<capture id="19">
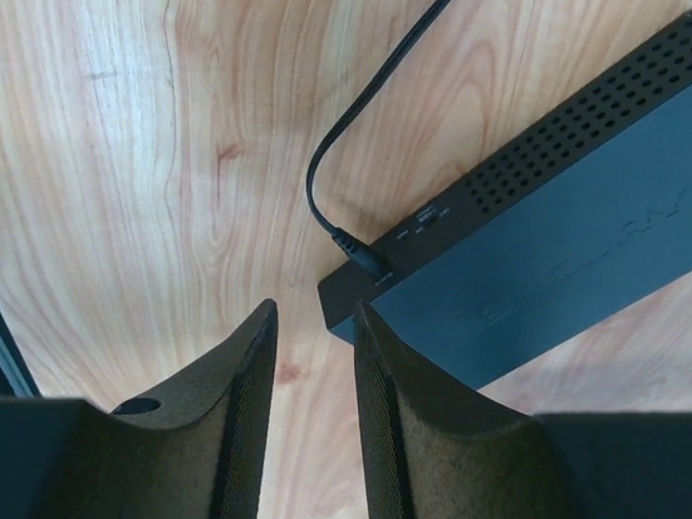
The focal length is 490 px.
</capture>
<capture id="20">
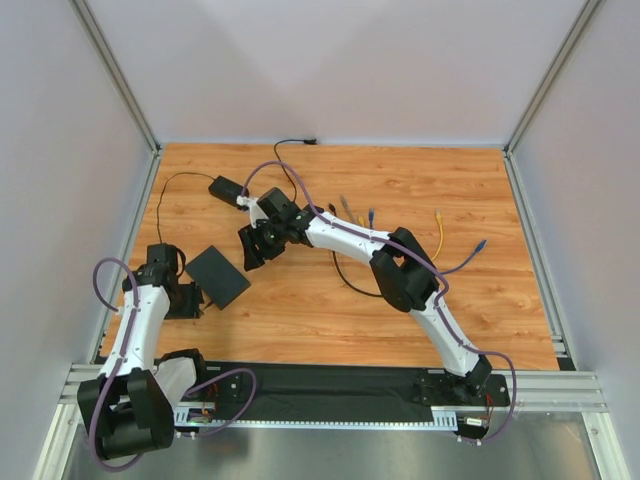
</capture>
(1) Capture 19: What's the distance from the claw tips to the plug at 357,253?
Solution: 34mm
